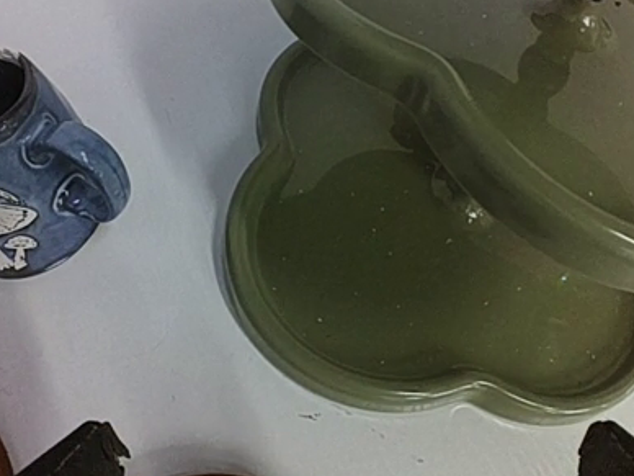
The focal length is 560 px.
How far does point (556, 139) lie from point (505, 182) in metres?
0.040

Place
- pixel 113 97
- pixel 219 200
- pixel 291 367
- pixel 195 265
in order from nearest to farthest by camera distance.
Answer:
pixel 291 367, pixel 195 265, pixel 219 200, pixel 113 97

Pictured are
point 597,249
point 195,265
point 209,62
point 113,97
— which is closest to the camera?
point 597,249

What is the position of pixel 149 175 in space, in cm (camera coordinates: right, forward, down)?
(-9.0, 28.9, -3.2)

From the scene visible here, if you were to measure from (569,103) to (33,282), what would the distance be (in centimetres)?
24.6

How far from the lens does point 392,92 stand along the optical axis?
0.157 m

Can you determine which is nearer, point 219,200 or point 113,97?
point 219,200

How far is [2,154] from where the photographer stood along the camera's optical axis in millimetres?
198

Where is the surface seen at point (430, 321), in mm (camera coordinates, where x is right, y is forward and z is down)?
(55, 267, 41)

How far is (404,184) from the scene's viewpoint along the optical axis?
0.307 metres

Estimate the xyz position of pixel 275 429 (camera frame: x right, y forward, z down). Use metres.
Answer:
(-0.019, 0.237, 0.084)

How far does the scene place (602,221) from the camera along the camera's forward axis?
0.127m

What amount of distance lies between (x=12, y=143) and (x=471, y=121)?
0.569 feet

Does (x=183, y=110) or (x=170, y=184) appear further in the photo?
(x=183, y=110)

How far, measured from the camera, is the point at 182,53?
33.7cm

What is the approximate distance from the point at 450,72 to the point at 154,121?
0.208 m

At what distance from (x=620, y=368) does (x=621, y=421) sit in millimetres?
29

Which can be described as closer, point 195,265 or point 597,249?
point 597,249

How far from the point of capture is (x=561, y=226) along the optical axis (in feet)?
0.423

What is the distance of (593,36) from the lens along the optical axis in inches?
7.55

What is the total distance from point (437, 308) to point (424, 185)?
74 millimetres

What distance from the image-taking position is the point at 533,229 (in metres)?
0.134

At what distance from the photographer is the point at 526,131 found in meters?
0.158
